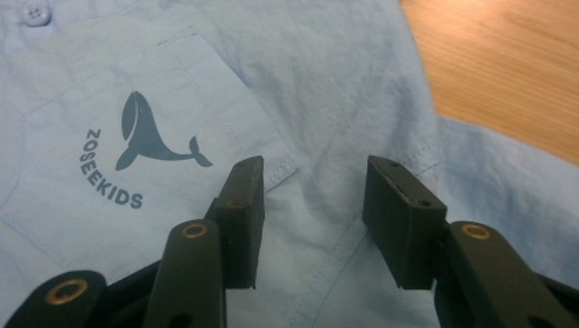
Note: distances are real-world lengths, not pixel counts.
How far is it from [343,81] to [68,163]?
0.359 ft

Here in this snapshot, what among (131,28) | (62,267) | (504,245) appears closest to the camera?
(504,245)

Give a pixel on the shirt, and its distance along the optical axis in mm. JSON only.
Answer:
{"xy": [328, 82], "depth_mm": 120}

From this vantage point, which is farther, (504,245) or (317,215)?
(317,215)

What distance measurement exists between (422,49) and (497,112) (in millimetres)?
44

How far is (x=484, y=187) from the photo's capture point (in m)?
0.098

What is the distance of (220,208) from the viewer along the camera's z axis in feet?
0.234

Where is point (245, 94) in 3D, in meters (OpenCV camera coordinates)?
(-0.018, -0.028, 0.123)

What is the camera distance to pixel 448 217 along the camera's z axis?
9.8cm

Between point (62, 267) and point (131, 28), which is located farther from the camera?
point (131, 28)

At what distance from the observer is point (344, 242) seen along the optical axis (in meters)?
0.094

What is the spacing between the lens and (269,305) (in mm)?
89

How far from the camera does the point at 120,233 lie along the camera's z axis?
98 millimetres

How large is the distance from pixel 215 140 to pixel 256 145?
16mm

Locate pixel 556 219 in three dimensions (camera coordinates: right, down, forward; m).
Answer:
(0.083, 0.017, 0.092)

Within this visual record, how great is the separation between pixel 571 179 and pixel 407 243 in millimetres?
69

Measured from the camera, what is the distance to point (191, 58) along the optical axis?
0.134 m

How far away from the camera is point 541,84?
0.135m
